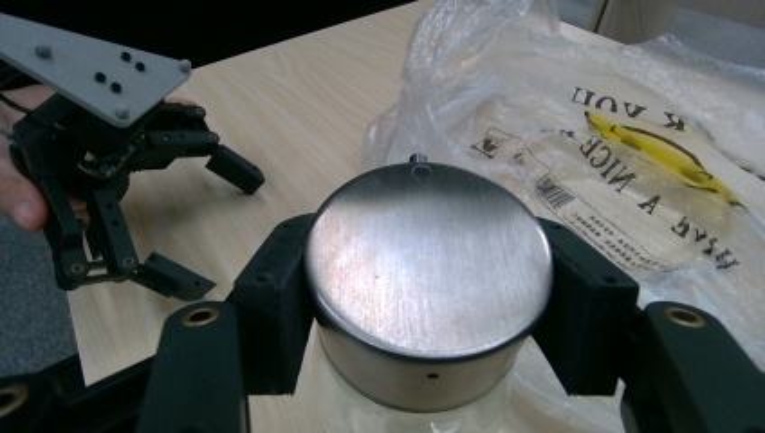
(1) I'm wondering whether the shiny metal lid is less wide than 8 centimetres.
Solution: yes
